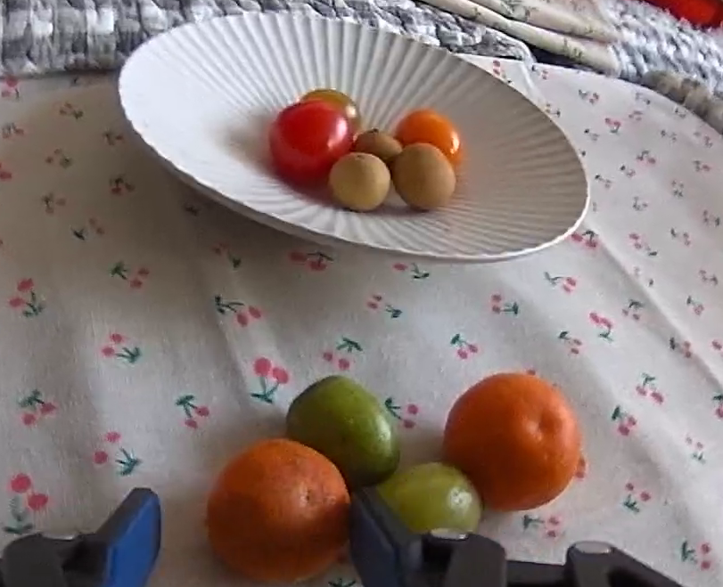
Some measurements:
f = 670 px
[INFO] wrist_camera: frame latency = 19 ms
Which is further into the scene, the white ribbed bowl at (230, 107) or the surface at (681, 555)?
the white ribbed bowl at (230, 107)
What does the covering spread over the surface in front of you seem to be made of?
Woven fabric
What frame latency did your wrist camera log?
19 ms
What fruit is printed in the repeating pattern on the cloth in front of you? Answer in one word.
Cherries
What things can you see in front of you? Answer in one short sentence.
I can see a white ribbed dish holding small red, orange, brown and green fruits, plus two orange fruits and two green fruits on a printed cloth, with my gripper at the bottom edge.
